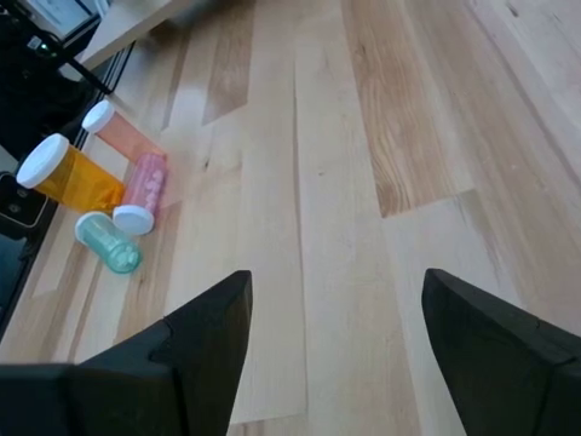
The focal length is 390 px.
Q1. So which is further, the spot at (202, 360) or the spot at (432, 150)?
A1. spot at (432, 150)

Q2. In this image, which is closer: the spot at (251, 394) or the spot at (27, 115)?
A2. spot at (251, 394)

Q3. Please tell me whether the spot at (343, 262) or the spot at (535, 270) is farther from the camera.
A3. spot at (343, 262)

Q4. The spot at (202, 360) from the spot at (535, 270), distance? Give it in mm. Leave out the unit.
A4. 128

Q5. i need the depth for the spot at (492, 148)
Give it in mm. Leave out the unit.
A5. 176

